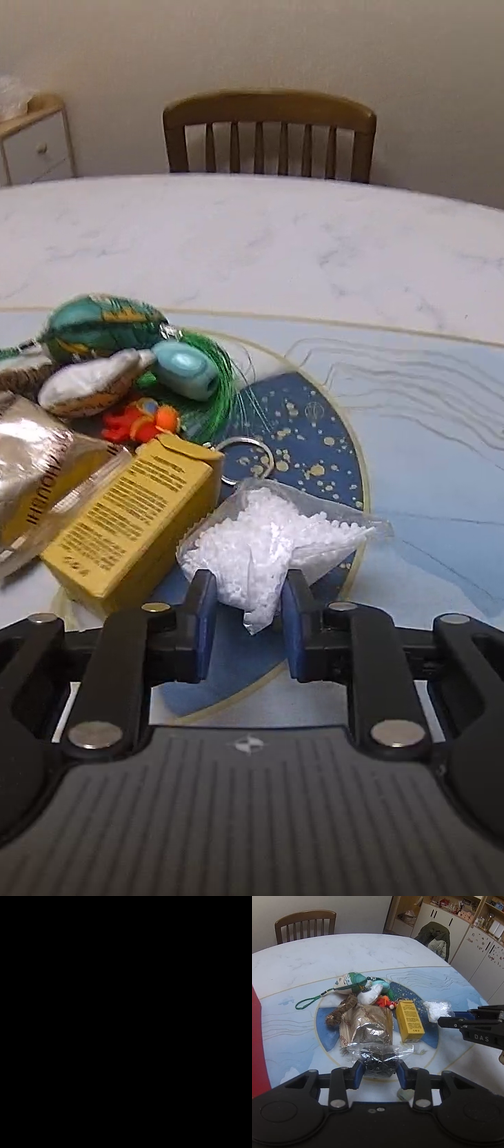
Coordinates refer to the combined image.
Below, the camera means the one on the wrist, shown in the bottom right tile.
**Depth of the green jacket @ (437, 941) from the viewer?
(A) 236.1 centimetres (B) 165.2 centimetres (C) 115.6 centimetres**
(C) 115.6 centimetres

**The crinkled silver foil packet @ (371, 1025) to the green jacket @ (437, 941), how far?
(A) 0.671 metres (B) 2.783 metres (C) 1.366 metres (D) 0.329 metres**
(C) 1.366 metres

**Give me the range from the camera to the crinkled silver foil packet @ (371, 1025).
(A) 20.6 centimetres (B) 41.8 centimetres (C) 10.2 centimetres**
(A) 20.6 centimetres

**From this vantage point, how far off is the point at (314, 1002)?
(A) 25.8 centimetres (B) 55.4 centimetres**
(A) 25.8 centimetres

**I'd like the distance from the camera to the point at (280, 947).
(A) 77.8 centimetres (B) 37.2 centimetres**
(B) 37.2 centimetres

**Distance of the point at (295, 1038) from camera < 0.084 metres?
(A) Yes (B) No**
(B) No

